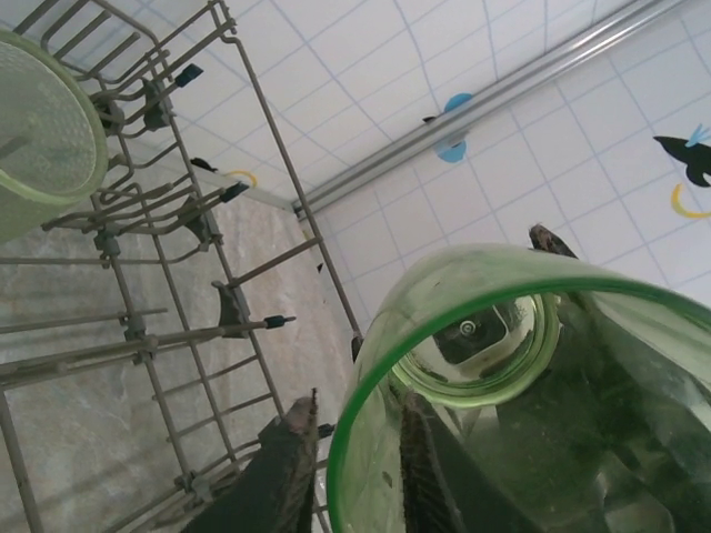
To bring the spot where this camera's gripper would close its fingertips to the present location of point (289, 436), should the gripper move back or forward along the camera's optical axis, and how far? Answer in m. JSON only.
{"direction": "back", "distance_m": 0.023}

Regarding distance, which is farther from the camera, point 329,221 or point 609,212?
point 329,221

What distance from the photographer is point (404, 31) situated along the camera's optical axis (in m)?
0.478

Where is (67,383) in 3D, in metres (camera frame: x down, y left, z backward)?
(0.072, 0.181, -0.271)

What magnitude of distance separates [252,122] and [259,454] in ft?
1.681

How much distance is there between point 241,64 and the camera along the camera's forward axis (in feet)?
1.415

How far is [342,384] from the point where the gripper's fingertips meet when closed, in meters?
0.517

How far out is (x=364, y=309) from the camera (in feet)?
2.432

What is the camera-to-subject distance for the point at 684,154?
583 mm

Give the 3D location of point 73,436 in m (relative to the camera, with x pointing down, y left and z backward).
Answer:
(0.102, 0.170, -0.260)

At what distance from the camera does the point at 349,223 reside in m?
0.762

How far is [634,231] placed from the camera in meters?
0.600

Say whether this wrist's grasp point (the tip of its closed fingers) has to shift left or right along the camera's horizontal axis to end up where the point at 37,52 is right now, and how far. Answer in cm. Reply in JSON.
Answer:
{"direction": "left", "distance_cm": 11.2}

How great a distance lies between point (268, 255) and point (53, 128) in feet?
1.379

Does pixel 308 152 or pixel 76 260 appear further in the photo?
pixel 308 152

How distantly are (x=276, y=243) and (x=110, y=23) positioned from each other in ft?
1.060

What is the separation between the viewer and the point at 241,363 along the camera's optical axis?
417 mm

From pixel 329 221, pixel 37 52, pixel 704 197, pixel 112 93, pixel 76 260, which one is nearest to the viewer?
pixel 37 52

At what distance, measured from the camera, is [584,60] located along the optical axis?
623 millimetres

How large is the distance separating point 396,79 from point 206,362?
410 mm

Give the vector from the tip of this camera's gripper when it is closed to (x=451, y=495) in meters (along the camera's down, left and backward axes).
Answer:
(-0.003, -0.012, 0.038)

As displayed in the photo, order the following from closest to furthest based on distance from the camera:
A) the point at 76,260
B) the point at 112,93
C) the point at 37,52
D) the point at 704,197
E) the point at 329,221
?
the point at 37,52 → the point at 76,260 → the point at 112,93 → the point at 704,197 → the point at 329,221

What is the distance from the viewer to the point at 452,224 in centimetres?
69.6

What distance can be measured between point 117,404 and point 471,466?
299mm

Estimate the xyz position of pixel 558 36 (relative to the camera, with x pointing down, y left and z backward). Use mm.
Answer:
(-323, -284, -599)

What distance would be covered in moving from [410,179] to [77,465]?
59.9 centimetres

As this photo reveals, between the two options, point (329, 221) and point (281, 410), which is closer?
point (281, 410)
